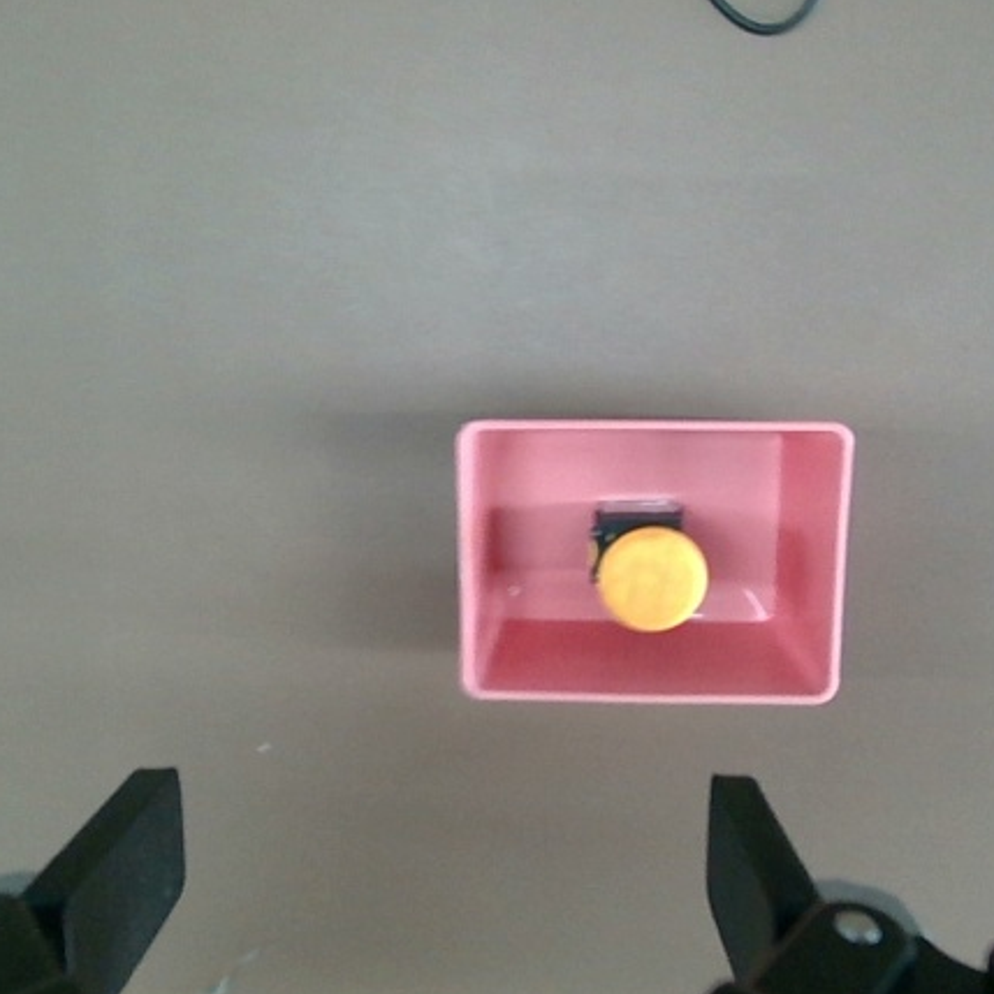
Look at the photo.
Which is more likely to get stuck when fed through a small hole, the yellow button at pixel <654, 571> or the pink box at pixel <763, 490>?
the pink box
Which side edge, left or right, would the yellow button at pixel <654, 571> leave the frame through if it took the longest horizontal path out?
left
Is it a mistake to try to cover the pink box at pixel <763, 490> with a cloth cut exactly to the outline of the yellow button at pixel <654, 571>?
yes
